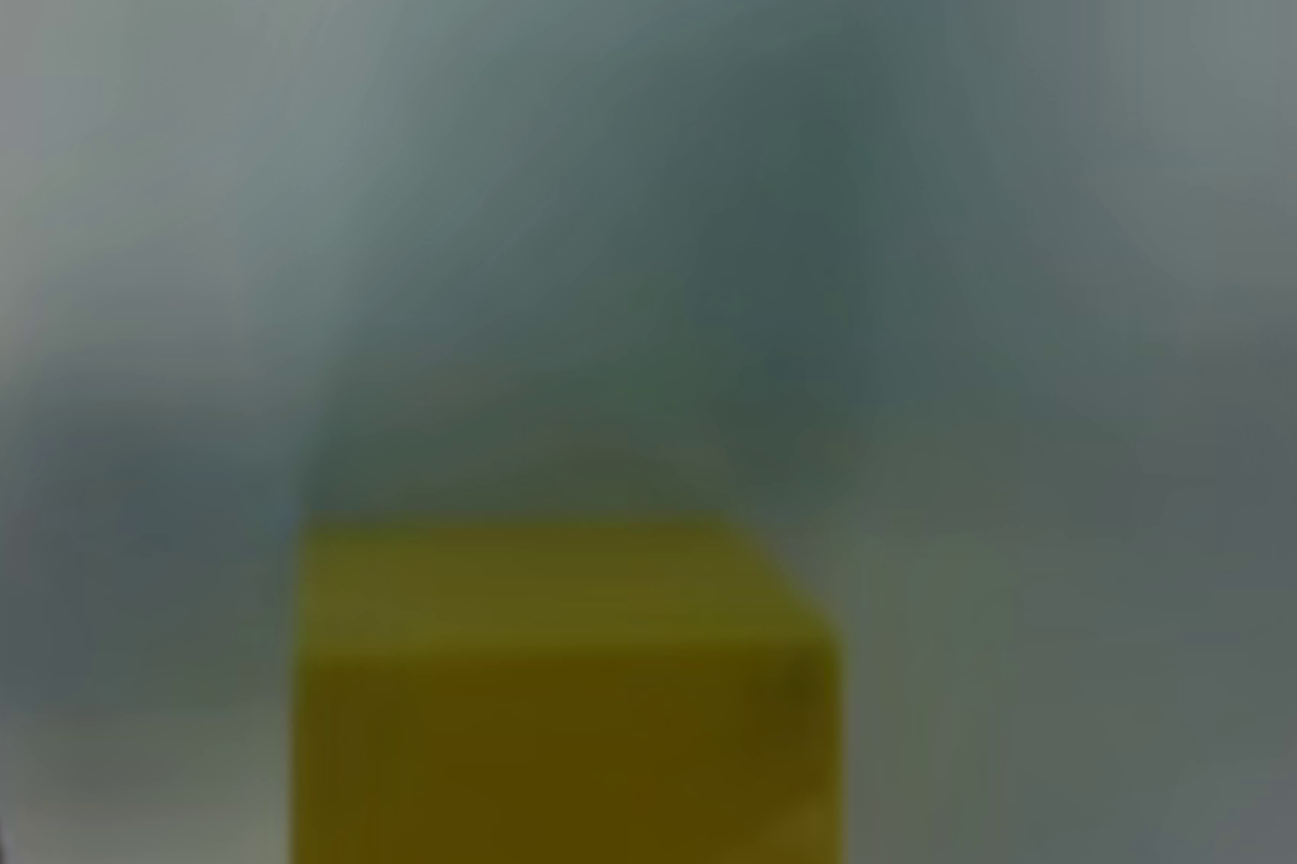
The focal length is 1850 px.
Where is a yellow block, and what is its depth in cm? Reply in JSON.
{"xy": [572, 725], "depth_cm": 13.5}
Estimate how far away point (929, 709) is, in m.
0.185
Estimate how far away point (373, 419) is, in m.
0.175
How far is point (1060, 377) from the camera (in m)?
0.187
